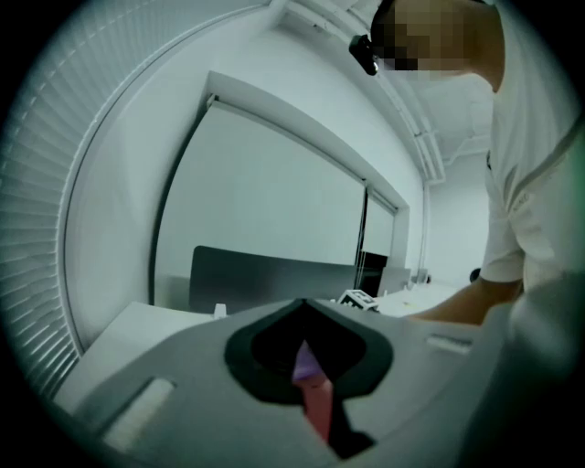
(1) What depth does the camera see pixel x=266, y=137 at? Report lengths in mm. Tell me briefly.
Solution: From the viewpoint of this photo, pixel x=266, y=137 is 724 millimeters away.
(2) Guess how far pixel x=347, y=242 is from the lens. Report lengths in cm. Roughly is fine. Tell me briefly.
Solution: Looking through the camera, pixel x=347, y=242 is about 109 centimeters away.
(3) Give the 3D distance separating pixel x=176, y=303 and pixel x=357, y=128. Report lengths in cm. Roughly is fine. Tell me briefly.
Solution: The actual distance between pixel x=176, y=303 and pixel x=357, y=128 is close to 166 centimeters.
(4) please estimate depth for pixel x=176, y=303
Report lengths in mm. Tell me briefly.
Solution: Seen from the camera, pixel x=176, y=303 lies at a depth of 487 millimeters.
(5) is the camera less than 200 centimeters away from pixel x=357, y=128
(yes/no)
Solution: yes
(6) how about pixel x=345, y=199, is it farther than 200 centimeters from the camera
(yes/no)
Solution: no
